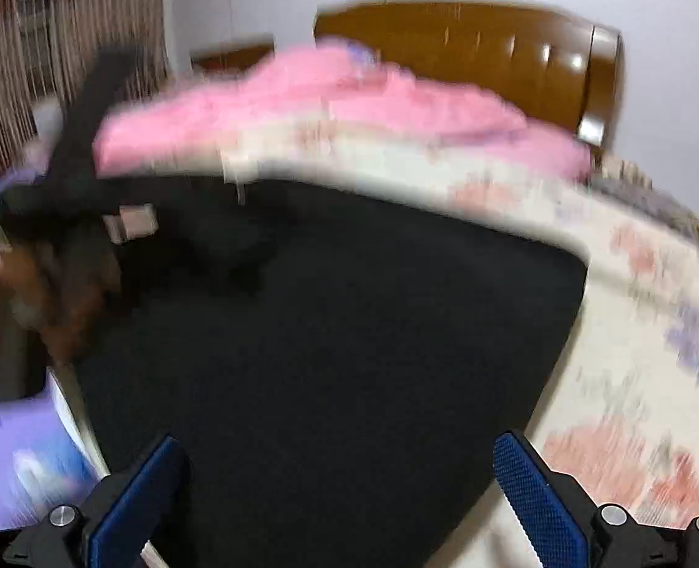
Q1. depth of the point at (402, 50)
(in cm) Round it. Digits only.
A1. 175

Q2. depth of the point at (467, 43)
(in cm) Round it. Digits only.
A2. 152

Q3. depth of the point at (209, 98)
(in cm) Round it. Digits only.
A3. 129

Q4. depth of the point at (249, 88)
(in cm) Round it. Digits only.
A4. 133

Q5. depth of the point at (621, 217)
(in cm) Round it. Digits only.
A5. 40

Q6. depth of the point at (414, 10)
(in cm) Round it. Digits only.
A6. 165

